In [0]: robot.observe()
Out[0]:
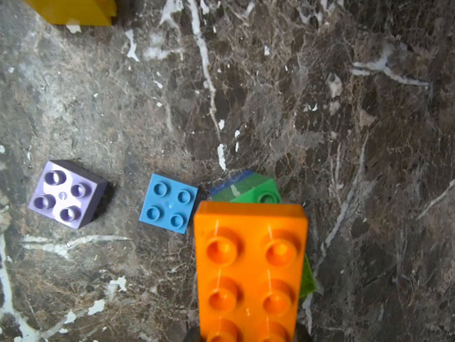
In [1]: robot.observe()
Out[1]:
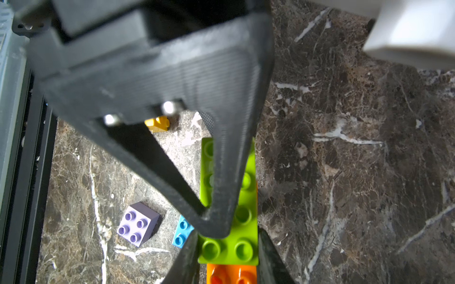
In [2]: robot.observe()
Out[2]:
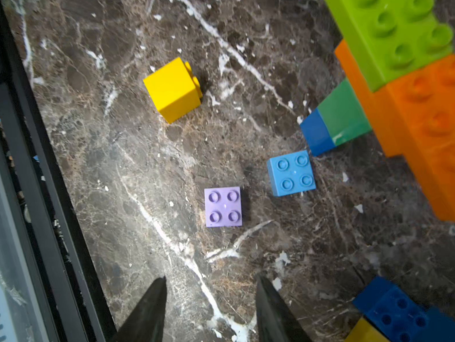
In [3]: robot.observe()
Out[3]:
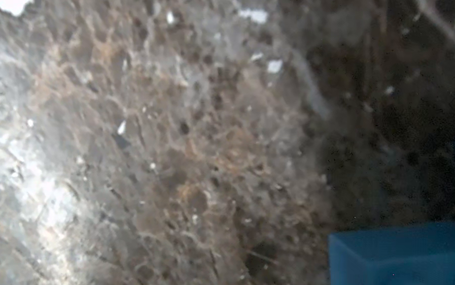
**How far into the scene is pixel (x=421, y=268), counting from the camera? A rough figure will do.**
About 85 mm.

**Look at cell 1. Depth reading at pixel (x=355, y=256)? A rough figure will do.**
About 168 mm.

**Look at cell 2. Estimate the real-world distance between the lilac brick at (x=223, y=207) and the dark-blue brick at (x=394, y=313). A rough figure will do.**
About 150 mm.

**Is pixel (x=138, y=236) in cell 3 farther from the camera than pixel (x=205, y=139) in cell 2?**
No.

